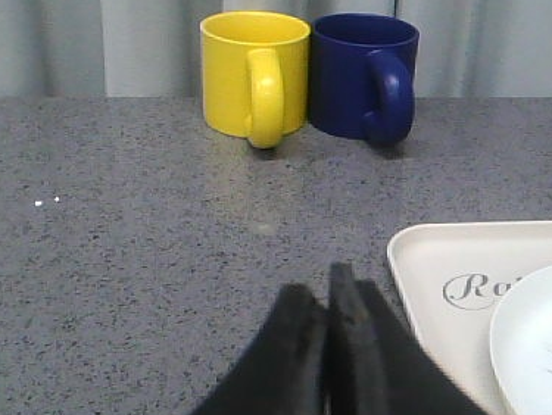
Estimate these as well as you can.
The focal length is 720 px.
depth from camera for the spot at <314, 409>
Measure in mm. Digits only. 90
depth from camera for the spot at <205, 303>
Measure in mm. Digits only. 401
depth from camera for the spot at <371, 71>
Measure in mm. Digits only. 545
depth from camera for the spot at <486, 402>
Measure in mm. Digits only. 338
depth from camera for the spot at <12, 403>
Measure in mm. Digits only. 340
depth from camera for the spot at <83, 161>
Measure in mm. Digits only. 544
